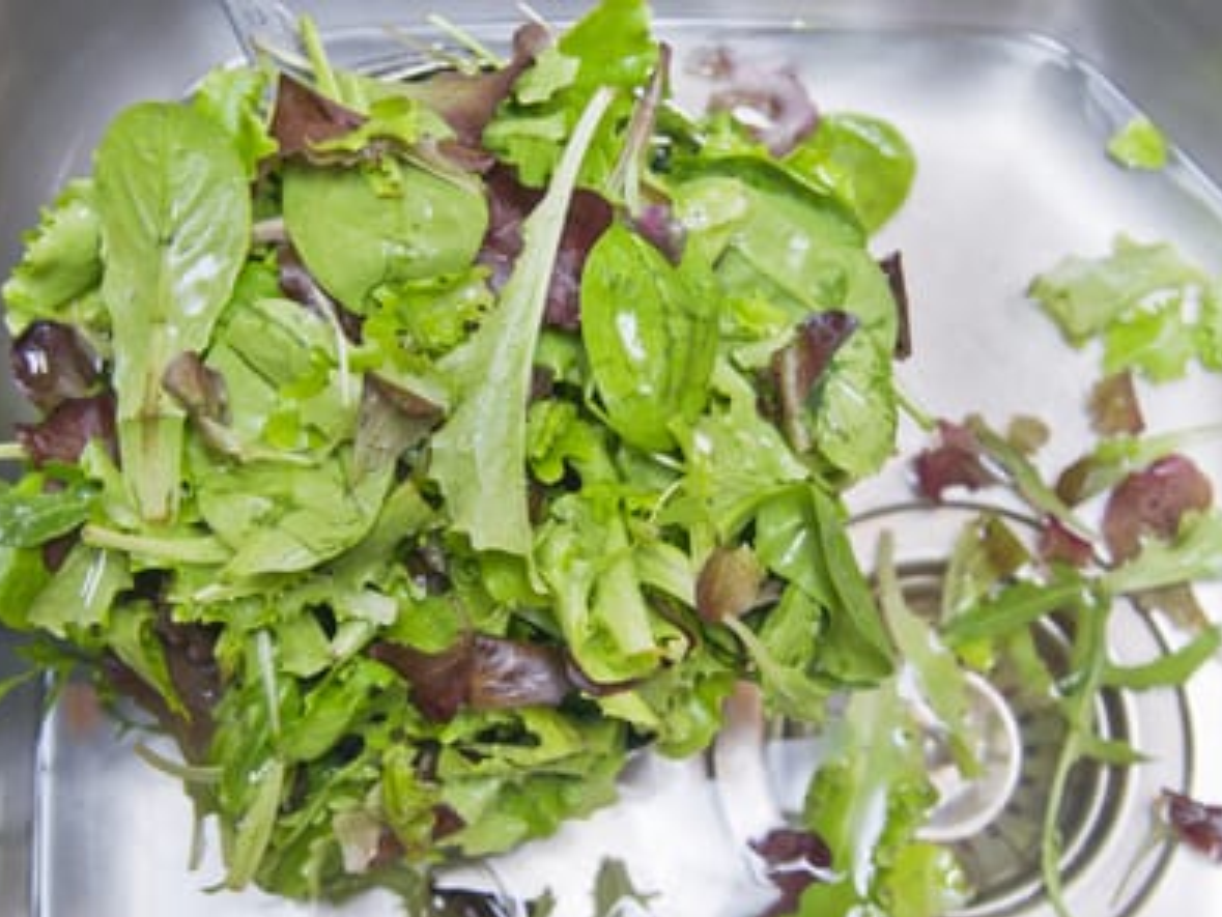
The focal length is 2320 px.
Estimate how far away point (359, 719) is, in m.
0.49
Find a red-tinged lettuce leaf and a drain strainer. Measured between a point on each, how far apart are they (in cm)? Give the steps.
Red-tinged lettuce leaf: at (480, 676), depth ≈ 47.3 cm
Drain strainer: at (996, 800), depth ≈ 59.4 cm
Offset in the image plane ≈ 12.9 cm
Depth offset = 59.4 − 47.3 = 12.1 cm
Total distance = √(offset in the image plane² + depth offset²) = √(12.9² + 12.1²) = 17.7 cm
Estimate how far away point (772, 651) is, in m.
0.49
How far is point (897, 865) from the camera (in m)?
0.57
